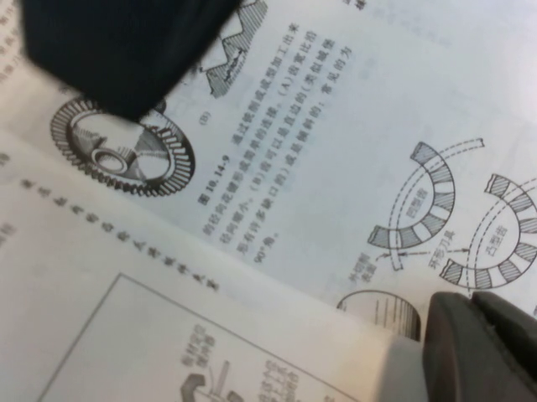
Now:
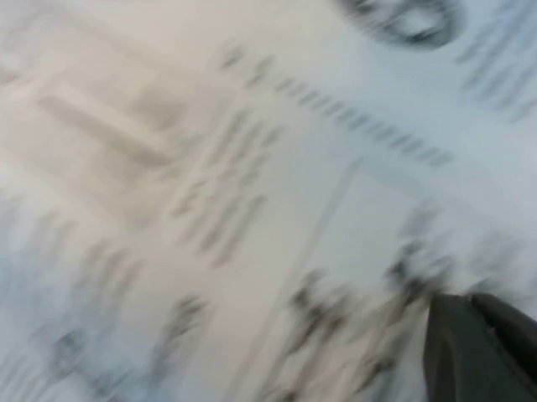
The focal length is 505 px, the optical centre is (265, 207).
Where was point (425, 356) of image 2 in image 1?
on the gripper
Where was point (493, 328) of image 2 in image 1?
on the gripper
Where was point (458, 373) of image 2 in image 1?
on the gripper
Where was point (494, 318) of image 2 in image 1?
on the gripper
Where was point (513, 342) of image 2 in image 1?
on the gripper
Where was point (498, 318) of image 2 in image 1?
on the gripper
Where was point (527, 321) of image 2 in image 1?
on the gripper
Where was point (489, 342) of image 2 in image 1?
on the gripper
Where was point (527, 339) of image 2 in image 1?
on the gripper
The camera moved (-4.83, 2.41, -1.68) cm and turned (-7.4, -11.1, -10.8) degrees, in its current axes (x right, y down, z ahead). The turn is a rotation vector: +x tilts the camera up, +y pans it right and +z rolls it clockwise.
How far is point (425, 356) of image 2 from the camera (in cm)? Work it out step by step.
In image 1: it moves with the camera, so can't triangulate
Depth ≈ 11.5 cm
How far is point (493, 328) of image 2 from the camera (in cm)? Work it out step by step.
In image 1: it moves with the camera, so can't triangulate
Depth ≈ 9.4 cm
